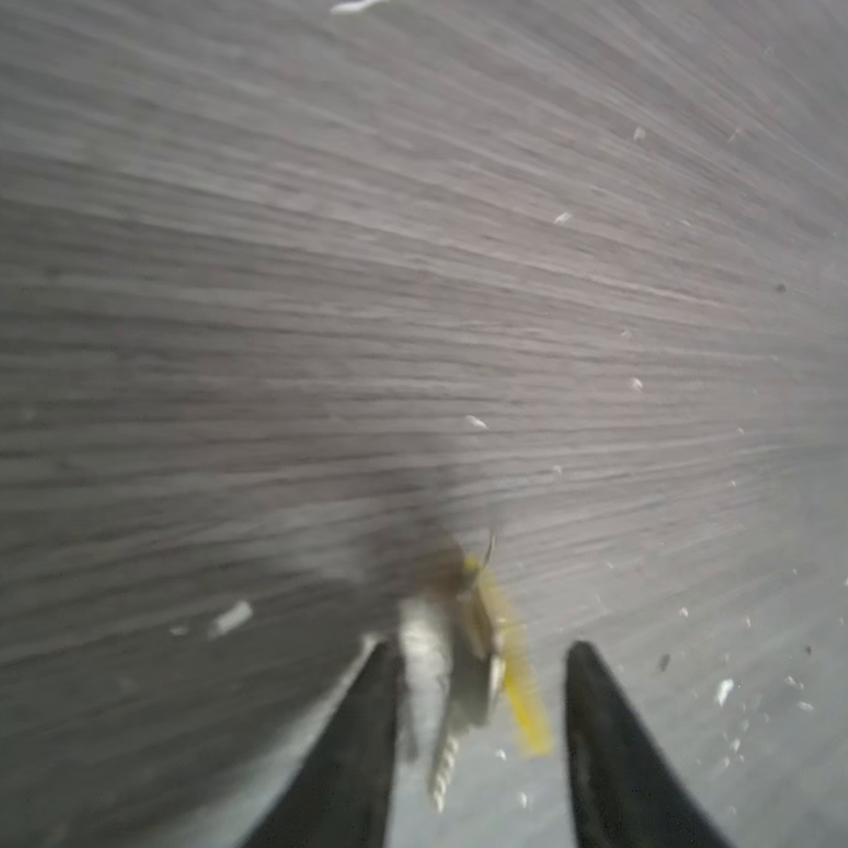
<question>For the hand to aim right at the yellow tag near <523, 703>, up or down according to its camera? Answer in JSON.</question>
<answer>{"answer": "down"}</answer>
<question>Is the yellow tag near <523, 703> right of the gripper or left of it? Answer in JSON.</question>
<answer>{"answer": "right"}</answer>
